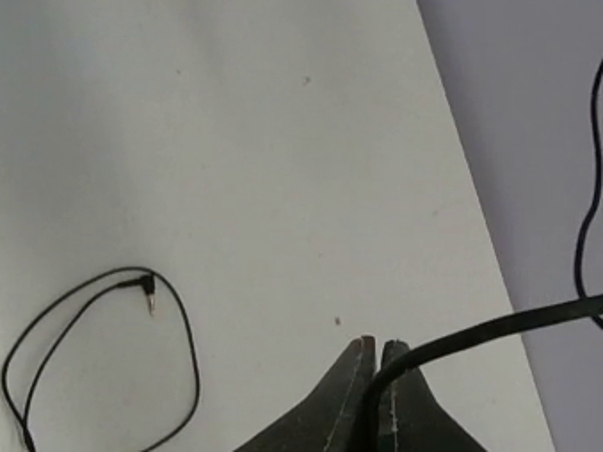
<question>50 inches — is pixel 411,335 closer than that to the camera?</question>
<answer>Yes.</answer>
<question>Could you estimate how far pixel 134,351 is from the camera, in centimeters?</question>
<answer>Its depth is about 47.8 centimeters.</answer>
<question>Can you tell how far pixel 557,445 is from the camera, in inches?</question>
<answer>Roughly 27.3 inches from the viewpoint.</answer>
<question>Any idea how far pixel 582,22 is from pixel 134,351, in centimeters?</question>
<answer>It's about 44.9 centimeters.</answer>
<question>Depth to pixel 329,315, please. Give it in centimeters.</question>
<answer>It's 57.0 centimeters away.</answer>
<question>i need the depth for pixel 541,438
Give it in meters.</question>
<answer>Pixel 541,438 sits about 0.681 meters away.</answer>
